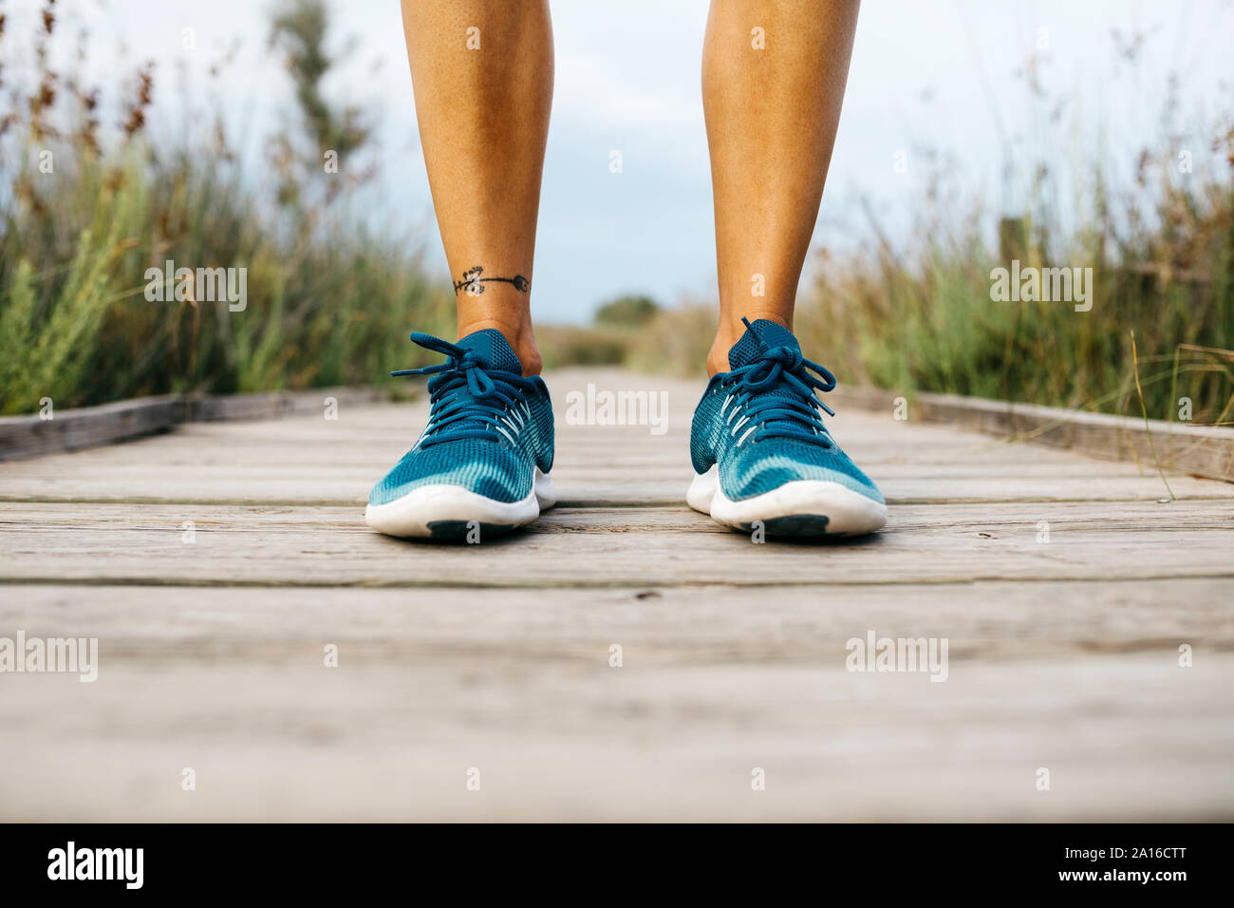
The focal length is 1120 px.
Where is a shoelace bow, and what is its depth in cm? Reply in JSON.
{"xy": [468, 395], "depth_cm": 73.4}
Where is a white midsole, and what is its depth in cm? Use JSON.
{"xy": [458, 509], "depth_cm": 63.9}
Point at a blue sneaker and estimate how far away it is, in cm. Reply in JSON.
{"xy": [775, 444], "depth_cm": 68.5}
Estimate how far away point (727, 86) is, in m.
0.791
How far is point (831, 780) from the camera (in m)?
0.413
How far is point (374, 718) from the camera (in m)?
0.440
